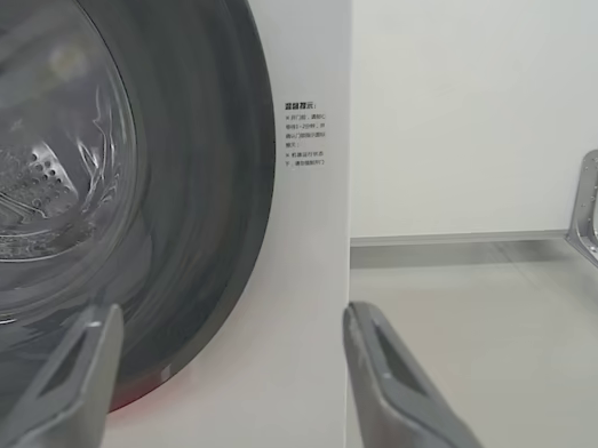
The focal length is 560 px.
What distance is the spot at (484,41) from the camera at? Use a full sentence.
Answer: From the viewpoint of this photo, the spot at (484,41) is 100.5 centimeters away.
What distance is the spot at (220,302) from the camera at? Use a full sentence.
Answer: From the viewpoint of this photo, the spot at (220,302) is 44.6 centimeters away.
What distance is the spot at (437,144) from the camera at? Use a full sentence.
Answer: From the viewpoint of this photo, the spot at (437,144) is 106.1 centimeters away.
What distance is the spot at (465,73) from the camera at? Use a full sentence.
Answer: From the viewpoint of this photo, the spot at (465,73) is 102.1 centimeters away.
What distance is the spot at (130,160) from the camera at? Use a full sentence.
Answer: From the viewpoint of this photo, the spot at (130,160) is 42.3 centimeters away.
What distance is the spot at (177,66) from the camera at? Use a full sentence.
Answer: From the viewpoint of this photo, the spot at (177,66) is 38.7 centimeters away.
